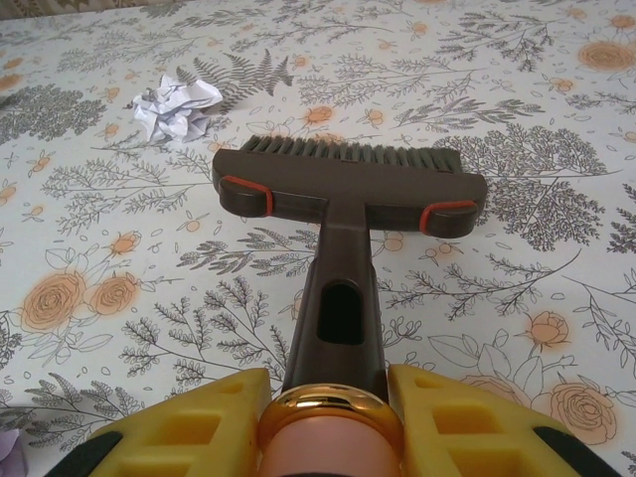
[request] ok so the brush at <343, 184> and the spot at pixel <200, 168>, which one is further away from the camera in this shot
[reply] the spot at pixel <200, 168>
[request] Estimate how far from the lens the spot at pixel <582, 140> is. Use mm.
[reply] about 263 mm
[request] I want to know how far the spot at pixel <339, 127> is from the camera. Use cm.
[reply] about 30.1 cm
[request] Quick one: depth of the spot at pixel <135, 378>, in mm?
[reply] about 209 mm
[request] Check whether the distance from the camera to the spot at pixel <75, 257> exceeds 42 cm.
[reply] no
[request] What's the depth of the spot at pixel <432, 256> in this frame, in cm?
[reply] about 22.7 cm
